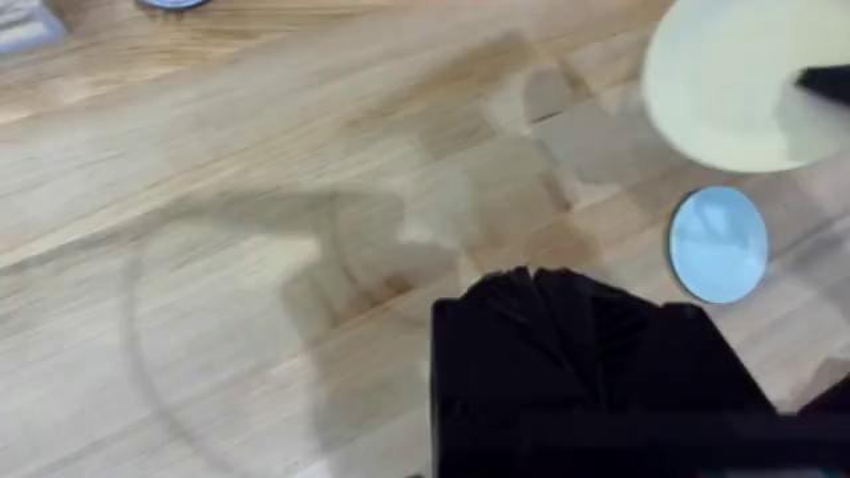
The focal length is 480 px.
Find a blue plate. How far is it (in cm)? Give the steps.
Pixel: (719, 244)
Edges: (717, 186), (717, 303)
Apparent size = 303 - 186 = 117 px
Actual size ~ 11.5 cm
Distance = focal length * actual size / apparent size = 480 * 11.5 / 117 = 47.2 cm
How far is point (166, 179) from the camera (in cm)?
36.2
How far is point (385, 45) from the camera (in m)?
0.41
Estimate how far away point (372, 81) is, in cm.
40.2
